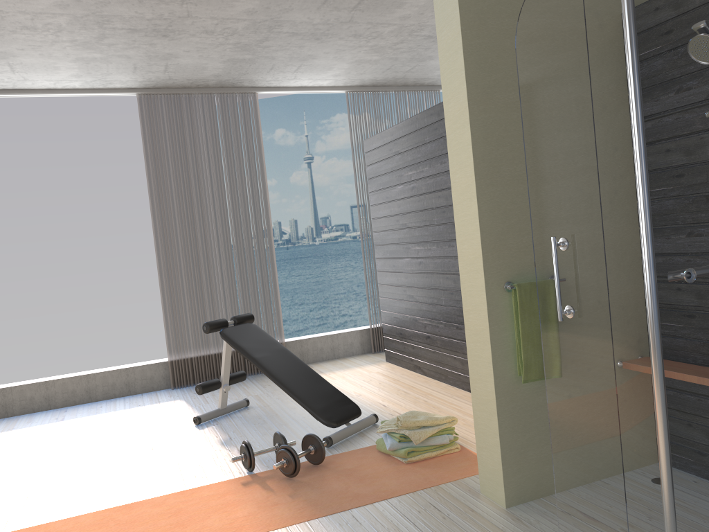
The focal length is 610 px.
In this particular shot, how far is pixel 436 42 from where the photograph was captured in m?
5.09

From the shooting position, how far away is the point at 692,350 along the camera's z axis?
1889 millimetres

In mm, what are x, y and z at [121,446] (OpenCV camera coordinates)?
(-1565, 1211, 4124)

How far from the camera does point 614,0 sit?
1833mm

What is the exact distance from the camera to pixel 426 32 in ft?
15.8

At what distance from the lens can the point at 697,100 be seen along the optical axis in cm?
189

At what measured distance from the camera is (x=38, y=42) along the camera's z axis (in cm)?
416

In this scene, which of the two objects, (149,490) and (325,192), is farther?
(325,192)

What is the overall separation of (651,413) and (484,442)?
3.27 ft

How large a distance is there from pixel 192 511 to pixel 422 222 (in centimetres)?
284

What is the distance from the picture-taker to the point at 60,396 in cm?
543

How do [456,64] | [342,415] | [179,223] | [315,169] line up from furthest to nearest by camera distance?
[315,169], [179,223], [342,415], [456,64]

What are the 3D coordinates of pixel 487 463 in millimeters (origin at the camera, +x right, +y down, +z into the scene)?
(597, 886, 2751)

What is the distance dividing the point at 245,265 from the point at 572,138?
169 inches

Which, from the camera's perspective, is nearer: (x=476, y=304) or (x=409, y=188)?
(x=476, y=304)

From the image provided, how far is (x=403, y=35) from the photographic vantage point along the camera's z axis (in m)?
4.82

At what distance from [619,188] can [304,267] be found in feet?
113

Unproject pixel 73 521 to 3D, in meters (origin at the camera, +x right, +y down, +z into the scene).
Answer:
(-1.37, 1.24, 2.99)

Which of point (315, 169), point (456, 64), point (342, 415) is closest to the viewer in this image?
point (456, 64)

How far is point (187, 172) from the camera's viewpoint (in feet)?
18.9

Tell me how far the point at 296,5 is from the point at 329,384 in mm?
2497

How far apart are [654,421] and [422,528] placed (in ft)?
3.67

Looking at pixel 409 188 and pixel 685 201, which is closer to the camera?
pixel 685 201
